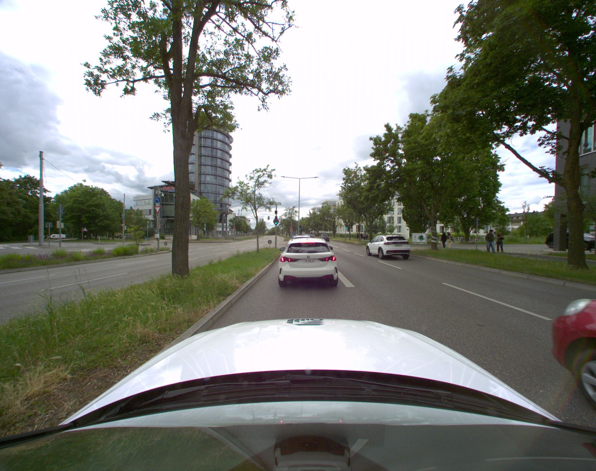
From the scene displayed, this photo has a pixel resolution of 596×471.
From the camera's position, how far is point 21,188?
55.4 m

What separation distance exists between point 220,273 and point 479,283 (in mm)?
8060

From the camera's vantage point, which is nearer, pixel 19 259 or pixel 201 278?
pixel 201 278

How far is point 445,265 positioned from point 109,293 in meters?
12.2

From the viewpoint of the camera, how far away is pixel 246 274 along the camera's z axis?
7.81 meters

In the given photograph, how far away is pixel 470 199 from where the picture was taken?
96.9ft

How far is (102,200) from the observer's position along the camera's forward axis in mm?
49302

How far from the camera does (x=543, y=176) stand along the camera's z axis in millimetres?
8671

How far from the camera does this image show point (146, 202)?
78150mm

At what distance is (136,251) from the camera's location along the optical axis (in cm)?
1906

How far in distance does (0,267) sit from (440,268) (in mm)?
20293

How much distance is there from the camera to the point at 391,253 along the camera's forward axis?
41.5ft

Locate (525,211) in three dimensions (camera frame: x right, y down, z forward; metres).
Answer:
(30.90, -3.06, 30.81)

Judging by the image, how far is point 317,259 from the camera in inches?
248

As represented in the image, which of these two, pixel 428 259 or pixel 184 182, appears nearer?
pixel 184 182

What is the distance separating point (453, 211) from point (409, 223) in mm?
5718

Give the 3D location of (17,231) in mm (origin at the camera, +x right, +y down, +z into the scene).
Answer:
(-71549, -788, 56010)

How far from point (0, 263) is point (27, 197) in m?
67.1

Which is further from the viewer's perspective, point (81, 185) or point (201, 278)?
point (81, 185)

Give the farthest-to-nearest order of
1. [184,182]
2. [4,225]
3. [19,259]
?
[4,225] > [19,259] > [184,182]

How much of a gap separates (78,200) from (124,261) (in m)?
49.1

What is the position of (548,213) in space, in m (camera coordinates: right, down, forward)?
(15.46, -1.27, 13.97)

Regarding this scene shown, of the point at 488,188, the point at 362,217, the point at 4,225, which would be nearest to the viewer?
the point at 488,188
